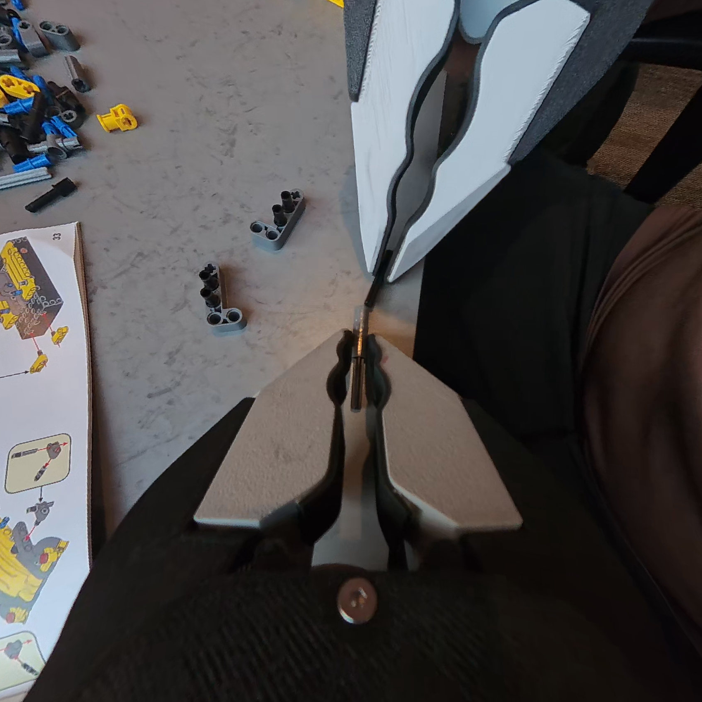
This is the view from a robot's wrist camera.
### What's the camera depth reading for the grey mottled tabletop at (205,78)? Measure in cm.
~19.4 cm

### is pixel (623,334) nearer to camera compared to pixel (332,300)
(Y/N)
N

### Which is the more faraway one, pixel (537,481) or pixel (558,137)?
Pixel (558,137)

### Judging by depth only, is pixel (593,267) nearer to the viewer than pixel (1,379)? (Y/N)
N

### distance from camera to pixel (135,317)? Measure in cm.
~15.4 cm

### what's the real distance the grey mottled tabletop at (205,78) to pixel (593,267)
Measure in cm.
~30.1 cm

